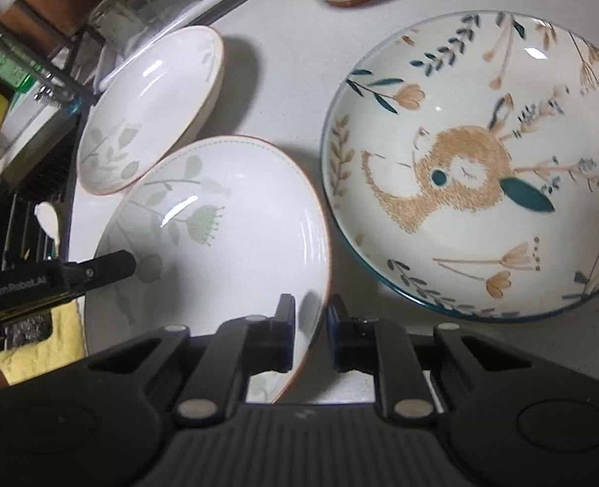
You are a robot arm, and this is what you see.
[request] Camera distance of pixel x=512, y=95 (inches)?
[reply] About 6.9 inches
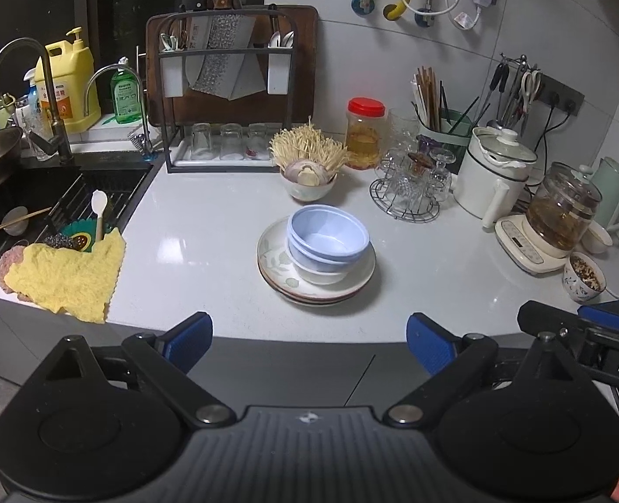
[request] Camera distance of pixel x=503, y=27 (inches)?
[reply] About 24.1 inches
